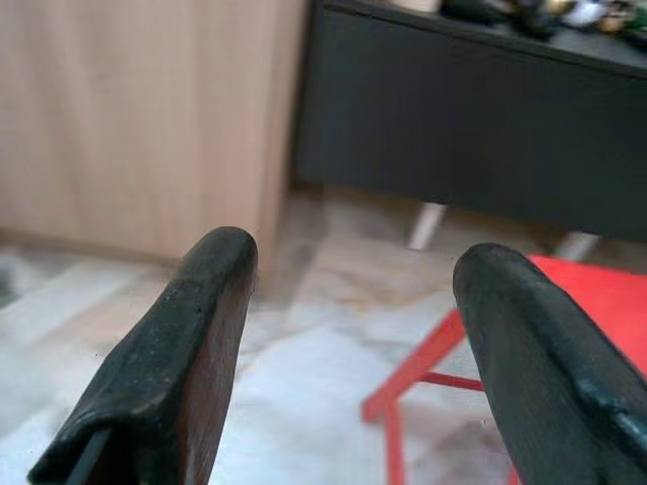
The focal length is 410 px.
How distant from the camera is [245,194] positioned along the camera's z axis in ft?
2.248

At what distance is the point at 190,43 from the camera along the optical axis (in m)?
0.530

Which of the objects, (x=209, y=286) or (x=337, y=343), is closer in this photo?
(x=209, y=286)

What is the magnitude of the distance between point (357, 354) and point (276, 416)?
0.676 ft

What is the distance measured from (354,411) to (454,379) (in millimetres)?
187

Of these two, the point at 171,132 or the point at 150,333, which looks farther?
the point at 171,132

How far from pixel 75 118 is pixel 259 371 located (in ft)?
1.694

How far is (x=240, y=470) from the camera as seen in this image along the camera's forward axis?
0.623 metres

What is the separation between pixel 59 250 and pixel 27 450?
0.416 metres

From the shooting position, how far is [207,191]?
0.685m

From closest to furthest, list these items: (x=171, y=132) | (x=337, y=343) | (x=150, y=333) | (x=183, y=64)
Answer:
(x=150, y=333)
(x=183, y=64)
(x=171, y=132)
(x=337, y=343)

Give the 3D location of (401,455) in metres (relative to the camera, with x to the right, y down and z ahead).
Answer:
(0.105, 0.304, 0.567)

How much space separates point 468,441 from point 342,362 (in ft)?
0.869

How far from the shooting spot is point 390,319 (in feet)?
2.942

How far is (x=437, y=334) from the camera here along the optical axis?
0.531 metres

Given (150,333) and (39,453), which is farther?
(39,453)

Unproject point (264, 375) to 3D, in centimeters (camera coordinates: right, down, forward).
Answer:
(-11.6, 25.1, 74.7)

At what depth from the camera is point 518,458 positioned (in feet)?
0.248

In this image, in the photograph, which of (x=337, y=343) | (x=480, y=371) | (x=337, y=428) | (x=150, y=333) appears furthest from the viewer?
(x=337, y=343)

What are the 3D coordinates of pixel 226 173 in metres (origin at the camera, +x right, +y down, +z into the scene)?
(-0.162, -0.106, 0.659)

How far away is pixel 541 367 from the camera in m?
0.065

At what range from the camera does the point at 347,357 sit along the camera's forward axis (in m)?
0.808
